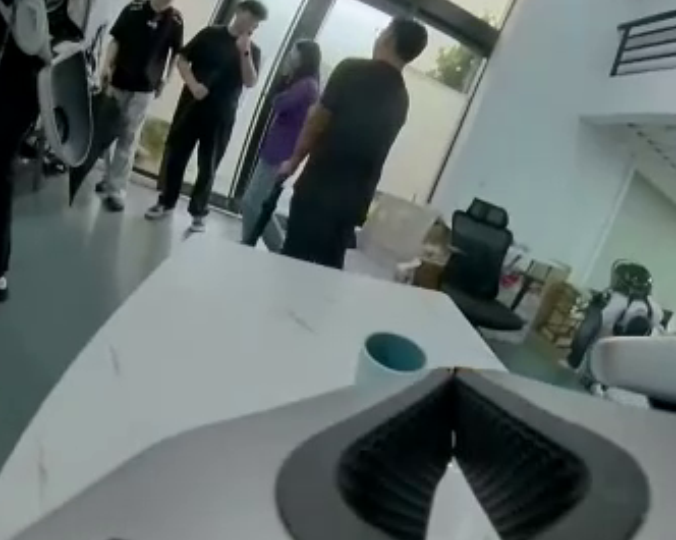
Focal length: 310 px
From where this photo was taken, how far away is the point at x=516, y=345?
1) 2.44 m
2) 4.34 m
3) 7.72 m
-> 1
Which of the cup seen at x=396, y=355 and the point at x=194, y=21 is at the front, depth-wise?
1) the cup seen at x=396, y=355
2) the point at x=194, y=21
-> 1
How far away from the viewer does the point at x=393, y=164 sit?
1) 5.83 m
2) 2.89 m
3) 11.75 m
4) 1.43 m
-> 2
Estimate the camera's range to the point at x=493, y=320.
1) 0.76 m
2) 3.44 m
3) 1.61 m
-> 3
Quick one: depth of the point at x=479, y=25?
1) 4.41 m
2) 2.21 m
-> 2
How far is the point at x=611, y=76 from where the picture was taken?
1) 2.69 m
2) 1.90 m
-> 2
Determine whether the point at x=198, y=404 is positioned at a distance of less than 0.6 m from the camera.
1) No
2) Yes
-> 2
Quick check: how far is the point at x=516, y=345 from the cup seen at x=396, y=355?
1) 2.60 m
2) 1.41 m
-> 1
